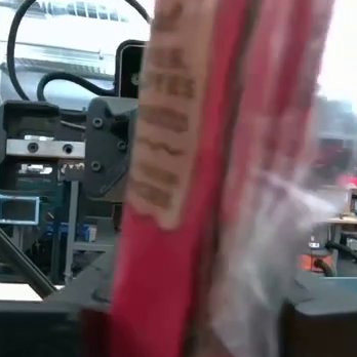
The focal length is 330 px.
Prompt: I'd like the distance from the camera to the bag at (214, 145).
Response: Roughly 5.4 cm

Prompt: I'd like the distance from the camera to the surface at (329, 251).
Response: Roughly 309.4 cm

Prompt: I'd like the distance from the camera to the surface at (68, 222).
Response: Roughly 250.1 cm

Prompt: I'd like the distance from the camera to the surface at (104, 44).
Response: Roughly 360.1 cm

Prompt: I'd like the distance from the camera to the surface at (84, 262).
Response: Roughly 262.3 cm

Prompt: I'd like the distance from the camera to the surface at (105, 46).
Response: Roughly 360.5 cm

